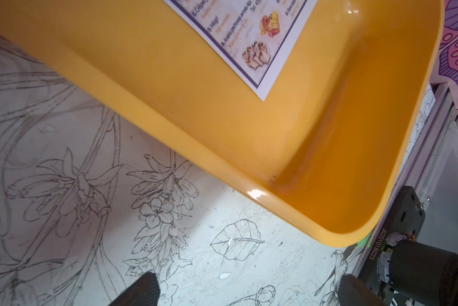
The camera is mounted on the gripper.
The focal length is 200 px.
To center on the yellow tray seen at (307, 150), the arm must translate right.
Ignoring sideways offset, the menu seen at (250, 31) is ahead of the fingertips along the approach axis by 133 mm.
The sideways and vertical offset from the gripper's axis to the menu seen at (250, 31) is 1 mm right and 112 mm up.
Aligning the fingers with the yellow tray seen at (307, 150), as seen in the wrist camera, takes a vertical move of 20 mm up.
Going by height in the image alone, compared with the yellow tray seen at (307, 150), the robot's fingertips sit lower.
